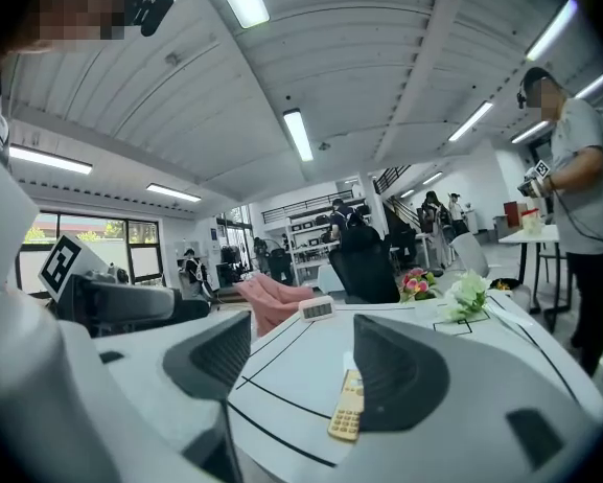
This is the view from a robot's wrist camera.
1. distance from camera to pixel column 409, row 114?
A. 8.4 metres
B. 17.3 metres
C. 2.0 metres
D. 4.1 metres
C
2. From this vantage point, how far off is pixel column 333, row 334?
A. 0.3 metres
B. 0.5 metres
B
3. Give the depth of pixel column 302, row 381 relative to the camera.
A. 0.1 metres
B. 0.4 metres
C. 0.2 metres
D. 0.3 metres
D
